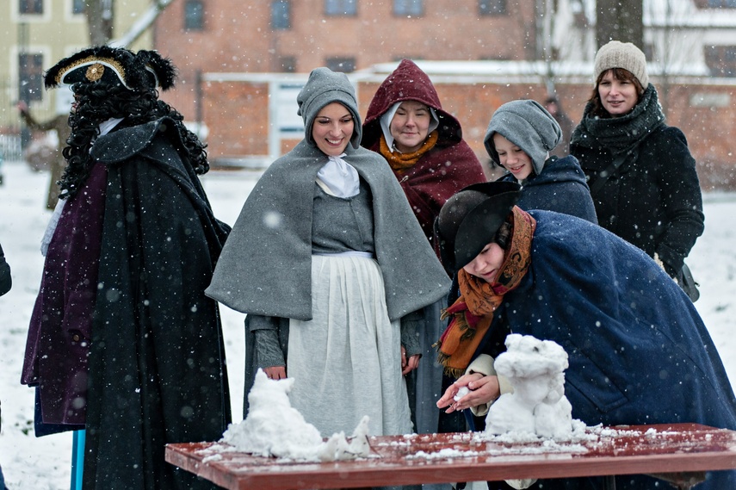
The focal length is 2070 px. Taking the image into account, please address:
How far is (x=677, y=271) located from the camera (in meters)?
9.14

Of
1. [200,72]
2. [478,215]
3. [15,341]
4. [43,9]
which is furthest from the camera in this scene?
[43,9]

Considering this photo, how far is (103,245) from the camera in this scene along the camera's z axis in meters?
8.05

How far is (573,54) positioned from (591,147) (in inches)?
1670

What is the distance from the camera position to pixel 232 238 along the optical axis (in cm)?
802

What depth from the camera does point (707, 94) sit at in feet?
173

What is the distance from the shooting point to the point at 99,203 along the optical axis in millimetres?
8195

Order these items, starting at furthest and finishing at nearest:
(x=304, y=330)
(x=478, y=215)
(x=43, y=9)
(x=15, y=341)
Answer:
(x=43, y=9) → (x=15, y=341) → (x=304, y=330) → (x=478, y=215)

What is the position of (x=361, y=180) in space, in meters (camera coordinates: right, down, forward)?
(-0.02, -0.26, 8.37)

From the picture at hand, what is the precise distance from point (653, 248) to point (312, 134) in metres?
1.77

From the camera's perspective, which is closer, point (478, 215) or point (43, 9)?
point (478, 215)

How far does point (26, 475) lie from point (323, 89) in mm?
3383

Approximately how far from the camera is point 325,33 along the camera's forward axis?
7250 centimetres

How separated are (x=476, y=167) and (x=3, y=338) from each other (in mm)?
7871

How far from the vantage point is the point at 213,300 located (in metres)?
8.49

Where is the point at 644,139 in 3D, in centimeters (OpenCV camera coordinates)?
(125, -47, 936)

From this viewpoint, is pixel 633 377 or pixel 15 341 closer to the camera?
pixel 633 377

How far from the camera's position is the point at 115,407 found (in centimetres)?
791

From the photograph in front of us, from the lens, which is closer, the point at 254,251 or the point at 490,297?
the point at 490,297

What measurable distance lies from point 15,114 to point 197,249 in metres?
59.2

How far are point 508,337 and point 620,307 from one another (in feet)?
1.71

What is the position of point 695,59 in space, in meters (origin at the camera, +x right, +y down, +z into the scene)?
(8.44, -4.78, 53.47)

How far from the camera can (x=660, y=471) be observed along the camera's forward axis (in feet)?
18.9
